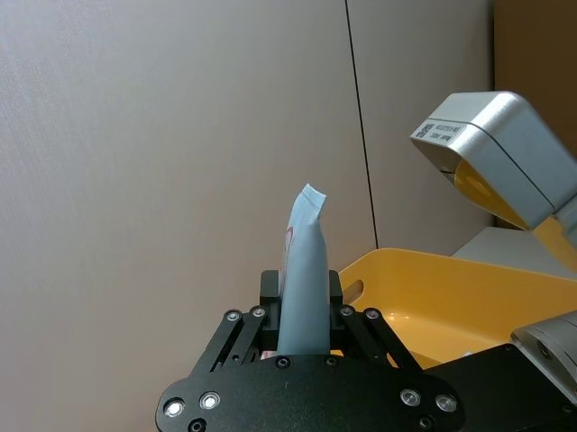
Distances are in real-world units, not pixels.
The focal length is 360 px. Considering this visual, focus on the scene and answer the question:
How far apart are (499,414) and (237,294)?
31.8cm

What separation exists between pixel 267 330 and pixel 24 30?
29.3cm

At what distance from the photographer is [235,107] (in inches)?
15.36

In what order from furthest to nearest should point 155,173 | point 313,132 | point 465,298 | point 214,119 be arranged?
point 465,298, point 313,132, point 214,119, point 155,173

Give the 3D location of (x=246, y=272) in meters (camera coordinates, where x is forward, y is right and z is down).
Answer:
(0.426, -0.049, 0.066)

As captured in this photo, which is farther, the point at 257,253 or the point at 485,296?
the point at 485,296

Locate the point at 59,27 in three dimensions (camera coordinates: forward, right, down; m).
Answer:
(0.279, -0.182, -0.151)

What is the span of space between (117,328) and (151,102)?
217 mm

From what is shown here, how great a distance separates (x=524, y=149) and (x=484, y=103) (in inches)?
0.68

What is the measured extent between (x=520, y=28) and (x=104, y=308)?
2.853 feet

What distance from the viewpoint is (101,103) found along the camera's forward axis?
1.000 ft

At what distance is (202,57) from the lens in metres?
0.36

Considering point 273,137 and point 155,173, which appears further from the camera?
point 273,137

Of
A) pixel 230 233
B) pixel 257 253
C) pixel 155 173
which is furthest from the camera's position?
pixel 257 253

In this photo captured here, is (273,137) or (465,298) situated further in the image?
(465,298)

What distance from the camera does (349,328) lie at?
14.7 centimetres

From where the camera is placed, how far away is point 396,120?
1.901 ft

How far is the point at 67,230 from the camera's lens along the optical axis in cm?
29.9

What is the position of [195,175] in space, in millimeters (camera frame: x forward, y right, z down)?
(369, -96, -43)

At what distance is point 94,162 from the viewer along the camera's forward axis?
307 millimetres

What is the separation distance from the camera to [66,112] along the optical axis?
11.36 inches

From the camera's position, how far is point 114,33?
1.000ft

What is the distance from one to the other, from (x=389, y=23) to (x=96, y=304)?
1.791ft
